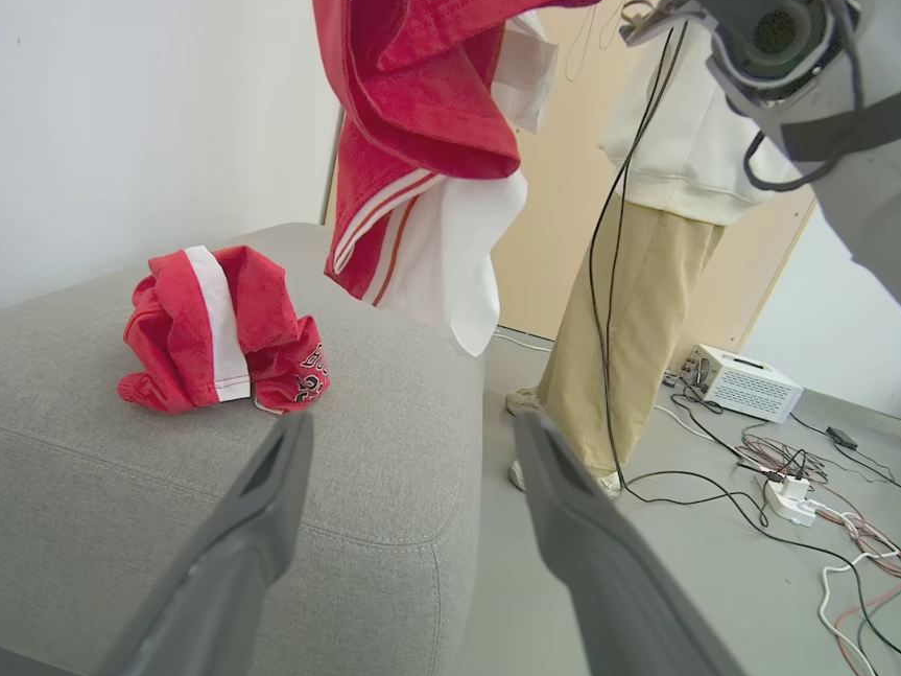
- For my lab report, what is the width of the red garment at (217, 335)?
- Approx. 5.8 inches.
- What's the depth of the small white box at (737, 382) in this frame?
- Approx. 81.8 inches.
